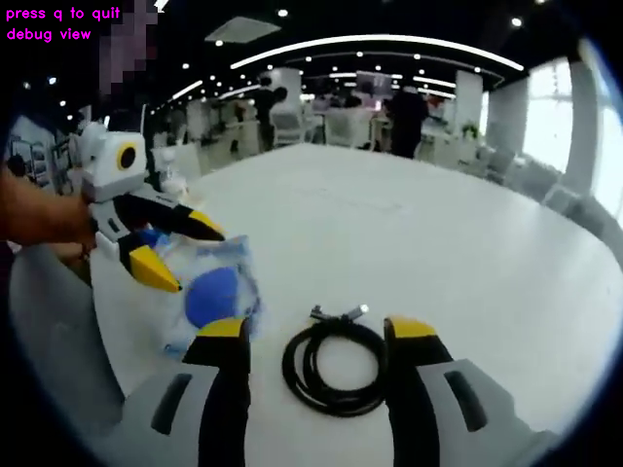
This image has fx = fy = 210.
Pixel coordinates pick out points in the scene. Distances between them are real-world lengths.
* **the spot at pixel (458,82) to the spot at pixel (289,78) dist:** 442 centimeters
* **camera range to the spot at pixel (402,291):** 26 centimeters
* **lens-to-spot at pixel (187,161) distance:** 174 centimeters
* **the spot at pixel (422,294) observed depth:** 25 centimeters
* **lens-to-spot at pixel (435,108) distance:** 388 centimeters
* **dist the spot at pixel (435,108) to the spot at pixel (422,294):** 559 centimeters
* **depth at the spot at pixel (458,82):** 316 centimeters
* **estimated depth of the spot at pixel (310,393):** 15 centimeters
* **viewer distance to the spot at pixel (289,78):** 438 centimeters
